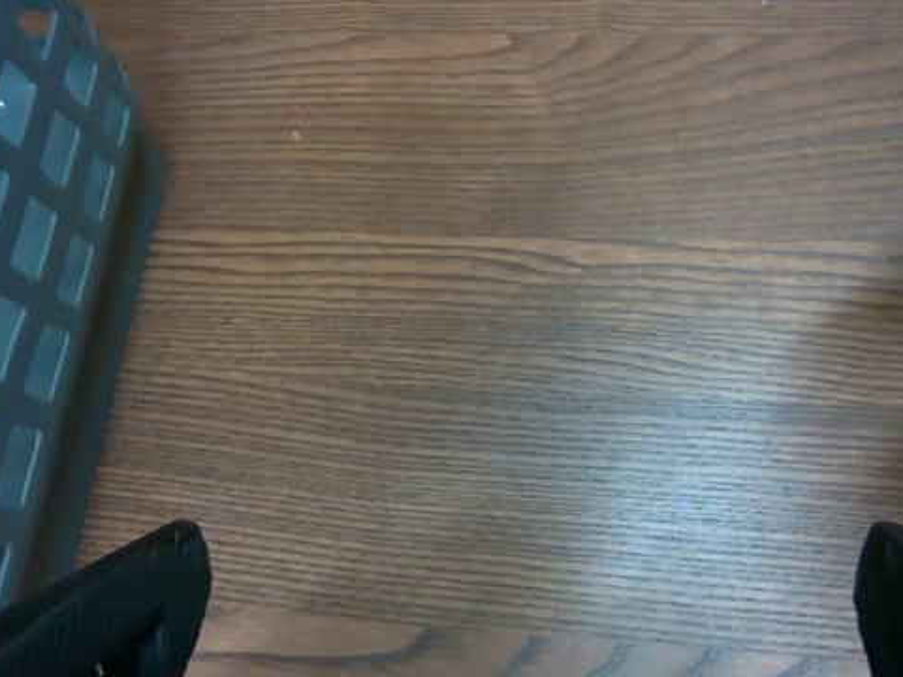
Operator: What's the move from fingertips to the grey plastic basket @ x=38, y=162, per gripper axis?
Robot: left by 162 mm, up by 37 mm and forward by 137 mm
